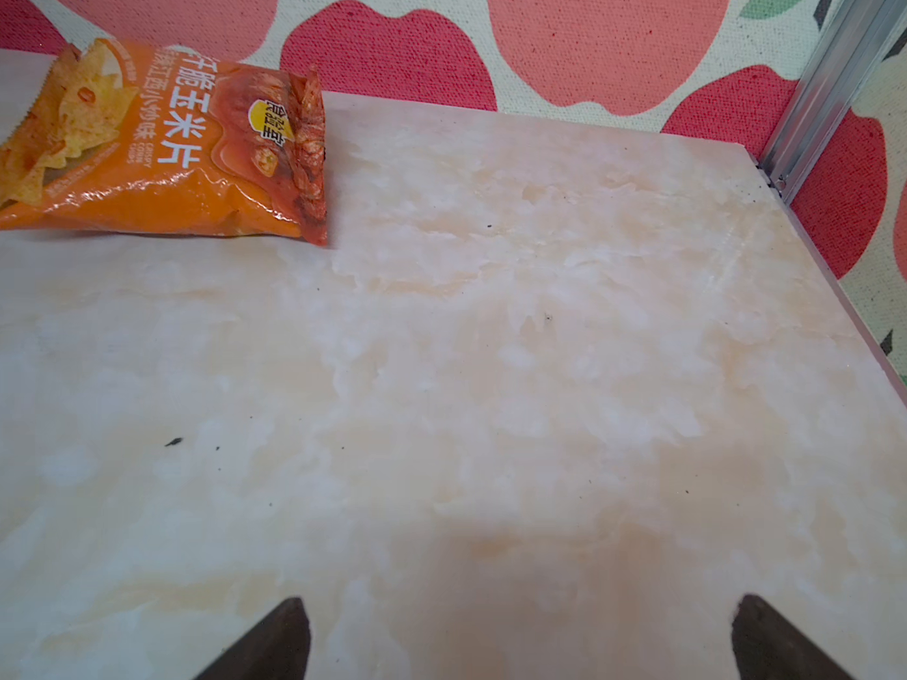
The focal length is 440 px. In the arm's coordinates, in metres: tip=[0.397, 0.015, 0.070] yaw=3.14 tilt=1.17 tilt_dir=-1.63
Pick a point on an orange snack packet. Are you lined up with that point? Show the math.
Orange snack packet: at (160, 139)
Where the gripper would land if lowered vertically: (494, 671)
Offset right in the image ~ -0.174 m
Offset up in the image ~ 0.193 m
Image right, in the arm's axes = (cos(yaw), sin(yaw)) = (cos(3.14), sin(3.14)) = (-1.000, 0.002)
Image up, in the arm's axes = (-sin(yaw), cos(yaw)) = (-0.002, -1.000)
Move = offset right * image right + offset up * image up = -0.174 * (-1.000, 0.002) + 0.193 * (-0.002, -1.000) = (0.174, -0.193) m
Target = tip + move = (0.397, 0.015) + (0.174, -0.193) = (0.571, -0.178) m
Distance to move = sqrt(0.174**2 + (-0.193)**2) = 0.260 m
Lined up (within 0.02 m)? 0.260 >= 0.02, so no
